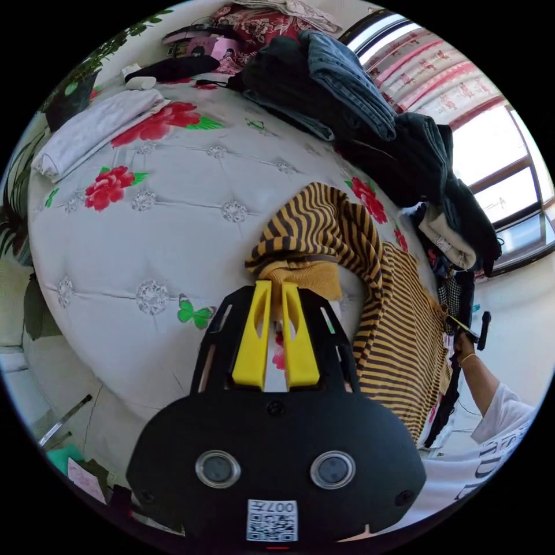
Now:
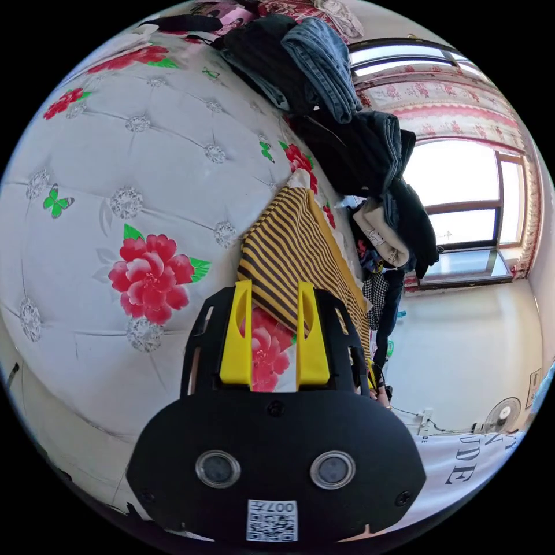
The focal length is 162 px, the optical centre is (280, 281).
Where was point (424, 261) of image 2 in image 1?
[489, 257]
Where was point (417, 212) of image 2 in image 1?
[475, 211]
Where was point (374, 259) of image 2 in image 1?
[444, 264]
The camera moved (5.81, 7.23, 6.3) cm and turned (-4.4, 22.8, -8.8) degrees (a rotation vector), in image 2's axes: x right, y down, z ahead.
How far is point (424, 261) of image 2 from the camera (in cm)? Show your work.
In image 1: (489, 257)
Lens distortion: too large to triangulate
Depth ≈ 49.9 cm
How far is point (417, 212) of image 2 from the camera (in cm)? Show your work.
In image 1: (475, 211)
Lens distortion: too large to triangulate
Depth ≈ 41.4 cm
